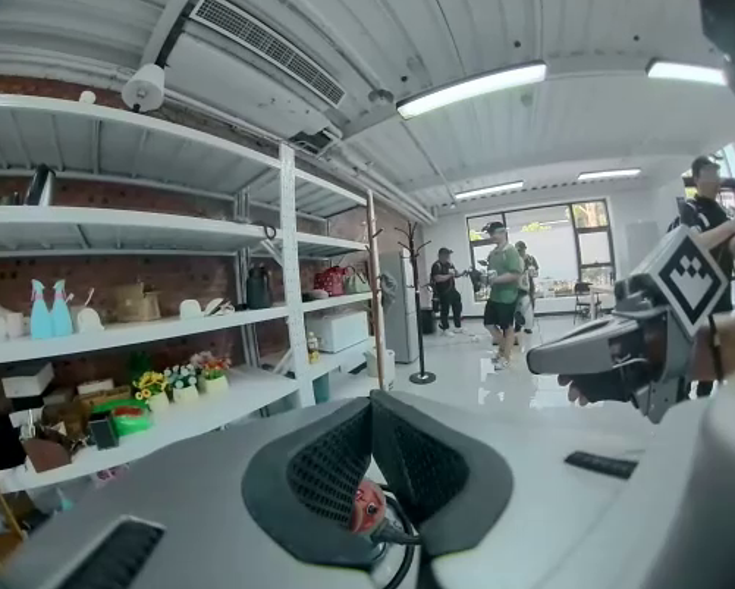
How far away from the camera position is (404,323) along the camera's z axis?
2.765 meters

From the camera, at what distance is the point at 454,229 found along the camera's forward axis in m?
5.242

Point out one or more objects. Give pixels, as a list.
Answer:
- vacuum cleaner (366, 507)

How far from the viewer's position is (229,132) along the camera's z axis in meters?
1.406

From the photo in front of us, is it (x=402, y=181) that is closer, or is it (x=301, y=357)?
(x=301, y=357)

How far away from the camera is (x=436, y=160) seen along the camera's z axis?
9.972 feet

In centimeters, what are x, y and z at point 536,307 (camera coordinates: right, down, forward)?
(407.3, 33.3, 458.9)

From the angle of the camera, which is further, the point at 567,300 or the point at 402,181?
the point at 567,300

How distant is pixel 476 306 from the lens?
5.219 metres

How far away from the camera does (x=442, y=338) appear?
12.491 feet

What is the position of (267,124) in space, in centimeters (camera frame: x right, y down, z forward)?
(-84.8, -144.1, 150.2)

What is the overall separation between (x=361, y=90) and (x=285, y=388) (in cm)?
247.4

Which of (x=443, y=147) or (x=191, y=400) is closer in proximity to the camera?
(x=191, y=400)

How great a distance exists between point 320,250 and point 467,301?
14.773 feet

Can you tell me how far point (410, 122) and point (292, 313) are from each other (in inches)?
96.56

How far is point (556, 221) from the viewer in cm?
421.5

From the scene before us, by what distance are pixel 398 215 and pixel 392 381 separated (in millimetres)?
3246

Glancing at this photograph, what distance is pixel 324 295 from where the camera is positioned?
1.504 meters
